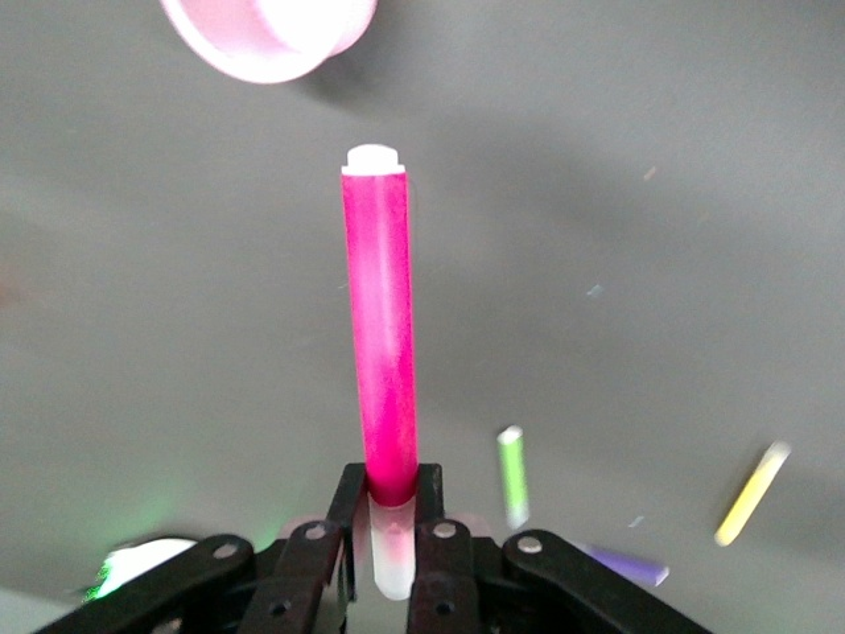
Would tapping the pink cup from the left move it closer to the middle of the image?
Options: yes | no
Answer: yes
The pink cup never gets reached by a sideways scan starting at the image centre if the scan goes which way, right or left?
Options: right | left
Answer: right
